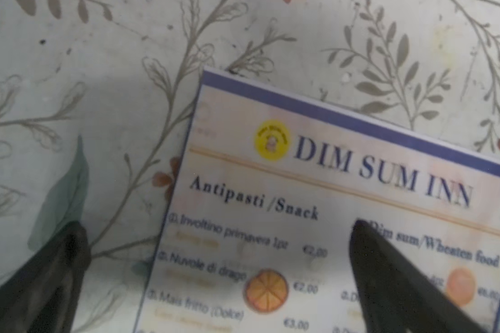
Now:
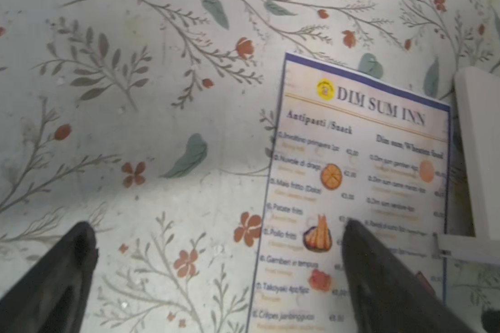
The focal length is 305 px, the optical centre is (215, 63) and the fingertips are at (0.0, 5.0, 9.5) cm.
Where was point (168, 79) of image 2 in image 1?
[461, 122]
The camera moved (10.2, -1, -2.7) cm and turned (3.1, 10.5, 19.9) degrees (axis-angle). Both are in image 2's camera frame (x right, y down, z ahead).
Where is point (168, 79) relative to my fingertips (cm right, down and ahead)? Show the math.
Match in image 1: (461, 122)
Lens distortion: small
Corrected for the turn = (461, 122) rotated by (-3.1, -10.5, -19.9) degrees = (388, 62)
Shift in x = 388 − 168 = 220 px
Pixels from centre = 388 − 215 = 173 px
Depth = (focal length × move right − pixels from centre × move ahead) / shift = (305 × 10.2 − 173 × (-2.7)) / 220 = (3111 − (-467.1)) / 220 = 3578.1 / 220 = 16.3 cm
Right of the camera = (x − centre x) × depth / focal length = (168 − 215) × 16.3 / 305 = -2.5 cm
Down from the camera = (y − centre y) × depth / focal length = (79 − 63) × 16.3 / 305 = 0.9 cm
From the fingertips = (right, down, depth) − fingertips = (-2.5, 0.9, 16.3) − (0.0, 5.0, 9.5) = (-2.5, -4.1, 6.8) cm
Would closing now pinch that exact spot? no
